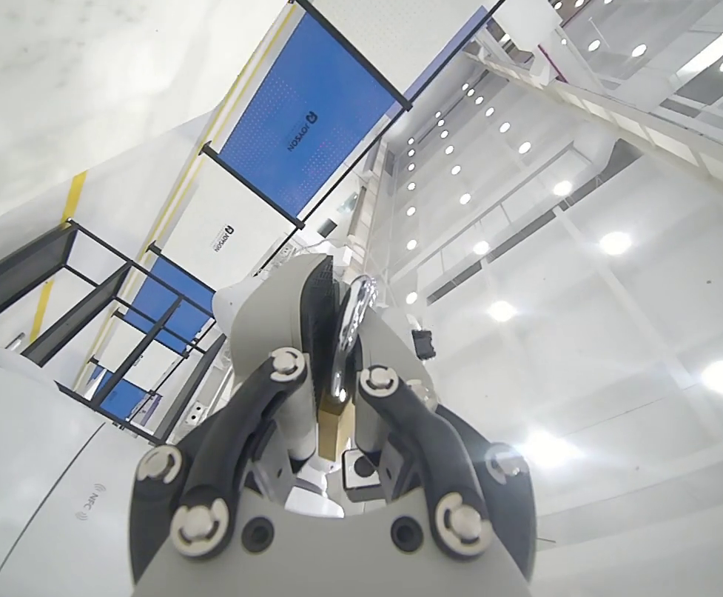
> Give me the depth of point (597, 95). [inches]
354 in, roughly.
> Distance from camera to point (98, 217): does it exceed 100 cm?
Yes
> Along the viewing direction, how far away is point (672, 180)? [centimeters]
I'd say 810 cm.
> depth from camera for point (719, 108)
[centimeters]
Its depth is about 737 cm.
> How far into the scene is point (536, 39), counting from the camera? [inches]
Approximately 364 in.
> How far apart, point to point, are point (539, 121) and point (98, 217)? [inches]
Around 472 in.
